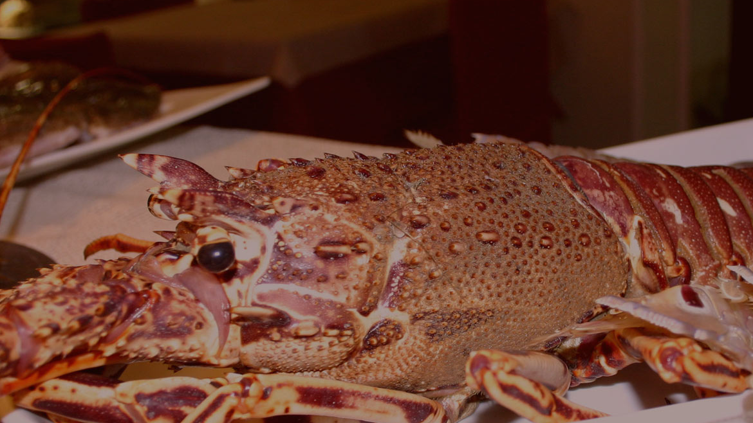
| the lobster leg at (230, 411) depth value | 33 cm |
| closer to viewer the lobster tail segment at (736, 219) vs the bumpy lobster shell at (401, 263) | the bumpy lobster shell |
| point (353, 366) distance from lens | 37 cm |
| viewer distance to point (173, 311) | 35 cm |
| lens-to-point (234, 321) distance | 36 cm |
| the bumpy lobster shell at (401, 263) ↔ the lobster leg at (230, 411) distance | 9 cm |
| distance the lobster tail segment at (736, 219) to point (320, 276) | 23 cm |
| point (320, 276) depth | 36 cm |
